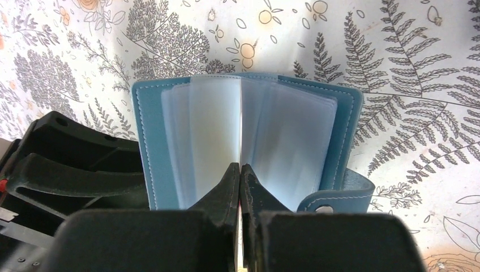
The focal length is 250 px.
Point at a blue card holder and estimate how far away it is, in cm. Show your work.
Pixel: (295, 111)
Edges: (138, 140), (350, 143)
Size in pixels = sqrt((350 - 138)^2 + (143 - 140)^2) = 212 px
Physical size ≈ 11.0 cm
Distance = focal length * physical size / size in pixels = 250 * 11.0 / 212 = 13.0 cm
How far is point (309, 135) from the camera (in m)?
0.128
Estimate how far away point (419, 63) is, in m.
0.123
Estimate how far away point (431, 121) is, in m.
0.129
